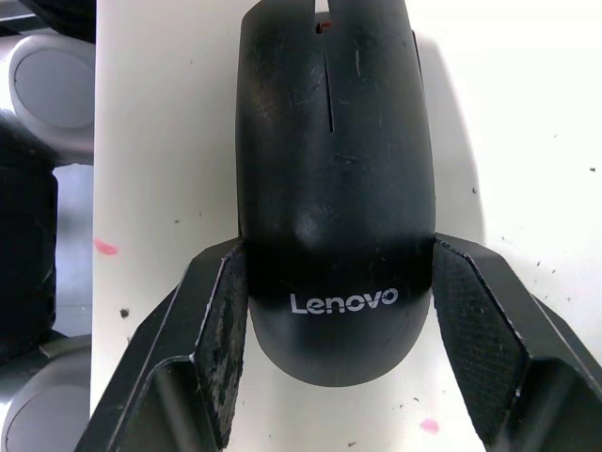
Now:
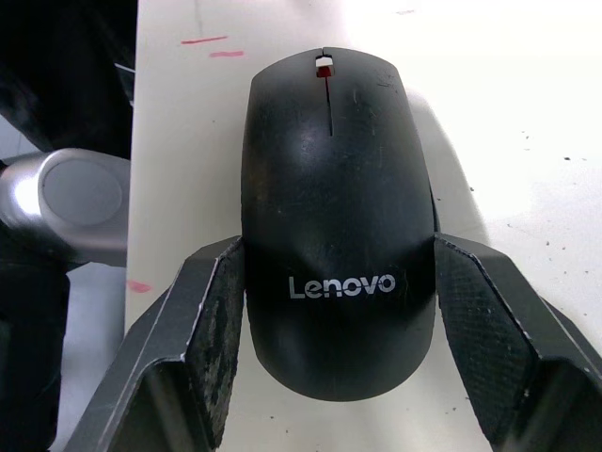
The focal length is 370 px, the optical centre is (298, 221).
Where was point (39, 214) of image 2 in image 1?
[13, 113]
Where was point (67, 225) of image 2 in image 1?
[46, 127]
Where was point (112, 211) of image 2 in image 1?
hidden
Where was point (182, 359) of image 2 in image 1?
on the gripper
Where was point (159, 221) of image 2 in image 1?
[127, 180]
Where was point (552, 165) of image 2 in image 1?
[572, 173]
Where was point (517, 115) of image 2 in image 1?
[552, 103]
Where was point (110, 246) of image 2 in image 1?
hidden
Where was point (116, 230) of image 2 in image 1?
hidden
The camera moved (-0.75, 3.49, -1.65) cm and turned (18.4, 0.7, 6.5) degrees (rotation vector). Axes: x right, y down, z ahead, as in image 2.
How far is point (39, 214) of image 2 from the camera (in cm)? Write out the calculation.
In image 1: (13, 113)
Lens distortion: small
With the camera's turn undone = (13, 113) rotated by (-18.4, -0.7, -6.5) degrees = (10, 266)
Parallax in y = 266 − 214 = 52 px
Pixels from centre = 266 − 221 = 45 px
Depth = (focal length × move down − pixels from centre × move ahead) / parallax = (370 × 3.49 − 45 × (-1.65)) / 52 = (1291.3 − (-74.25)) / 52 = 1365.55 / 52 = 26.3 cm
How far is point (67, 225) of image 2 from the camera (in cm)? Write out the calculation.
In image 1: (46, 127)
Lens distortion: small
With the camera's turn undone = (46, 127) rotated by (-18.4, -0.7, -6.5) degrees = (41, 276)
Parallax in y = 276 − 225 = 51 px
Pixels from centre = 276 − 221 = 55 px
Depth = (focal length × move down − pixels from centre × move ahead) / parallax = (370 × 3.49 − 55 × (-1.65)) / 51 = (1291.3 − (-90.75)) / 51 = 1382.05 / 51 = 27.1 cm
